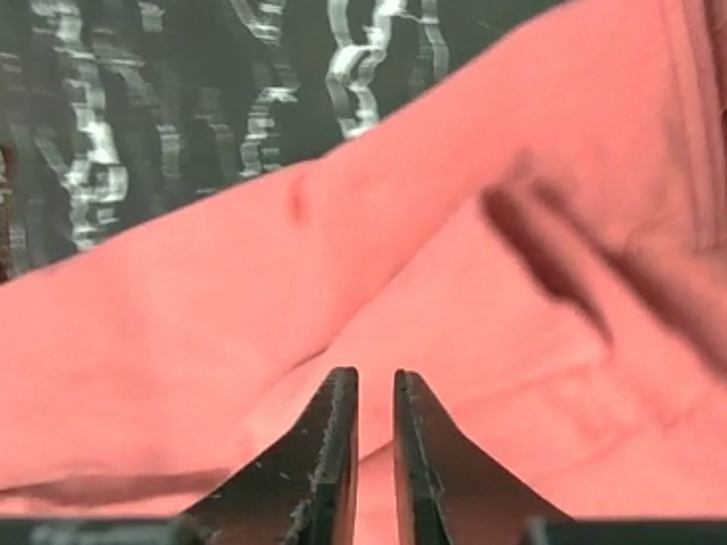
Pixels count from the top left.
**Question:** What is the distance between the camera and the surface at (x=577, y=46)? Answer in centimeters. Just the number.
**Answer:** 24.7

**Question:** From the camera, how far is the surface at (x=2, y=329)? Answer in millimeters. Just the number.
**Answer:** 547

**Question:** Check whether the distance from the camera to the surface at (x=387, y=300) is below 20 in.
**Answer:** yes

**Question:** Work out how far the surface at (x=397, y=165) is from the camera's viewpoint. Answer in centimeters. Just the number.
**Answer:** 30.6

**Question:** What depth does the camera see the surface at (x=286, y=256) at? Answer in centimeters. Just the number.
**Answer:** 35.6

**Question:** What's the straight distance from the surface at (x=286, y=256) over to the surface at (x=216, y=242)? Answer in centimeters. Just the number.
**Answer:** 4.8

